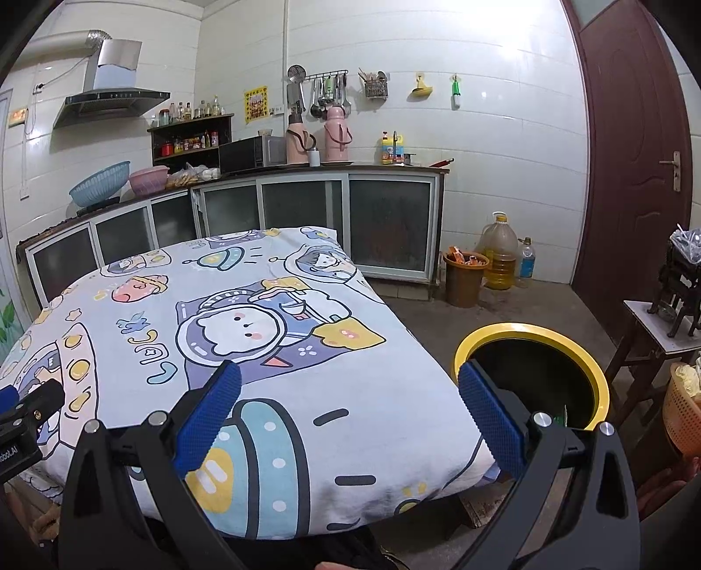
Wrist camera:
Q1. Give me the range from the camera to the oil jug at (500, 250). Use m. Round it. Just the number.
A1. 1.6

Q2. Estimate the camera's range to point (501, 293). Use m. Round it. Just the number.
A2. 1.6

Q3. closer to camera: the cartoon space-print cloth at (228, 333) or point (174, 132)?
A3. cartoon space-print cloth at (228, 333)

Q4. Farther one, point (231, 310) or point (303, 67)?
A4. point (303, 67)

